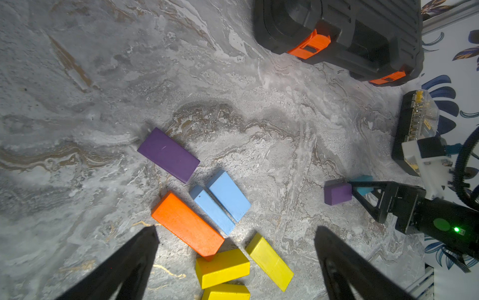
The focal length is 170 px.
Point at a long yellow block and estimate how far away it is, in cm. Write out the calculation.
Position in the image: (260, 250)
Endpoints: (262, 269), (278, 255)
Size in pixels = √((278 − 262)² + (269 − 255)²) = 21 px
Physical size ≈ 2.9 cm
Depth = focal length × physical size ÷ size in pixels = 170 × 2.9 ÷ 21 = 23.5 cm
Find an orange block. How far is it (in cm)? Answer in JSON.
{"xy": [172, 213], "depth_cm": 18.0}
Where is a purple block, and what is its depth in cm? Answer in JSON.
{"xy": [160, 149], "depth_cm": 17.6}
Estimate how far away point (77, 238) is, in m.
0.157
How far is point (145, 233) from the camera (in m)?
0.086
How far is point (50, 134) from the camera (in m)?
0.150
